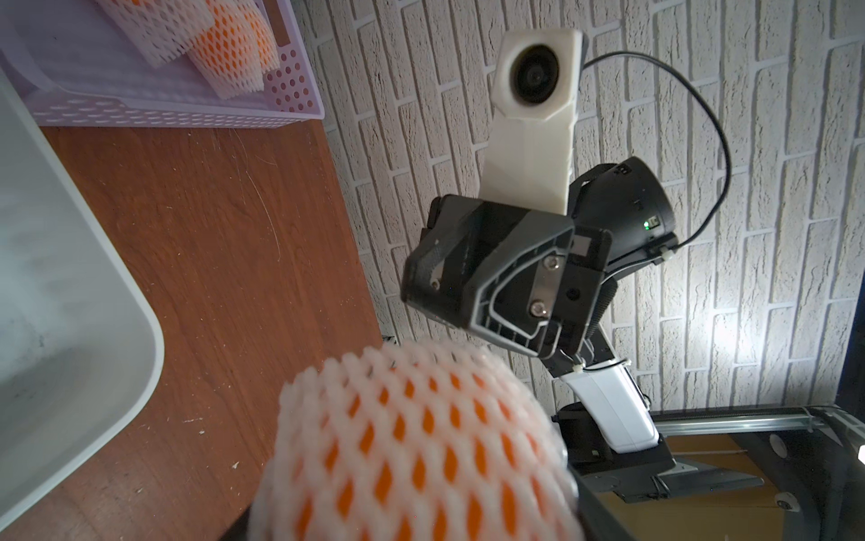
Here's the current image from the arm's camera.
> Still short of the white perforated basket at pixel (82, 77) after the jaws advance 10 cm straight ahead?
Yes
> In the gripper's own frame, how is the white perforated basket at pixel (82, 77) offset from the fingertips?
268 mm left, 113 mm up, 217 mm forward
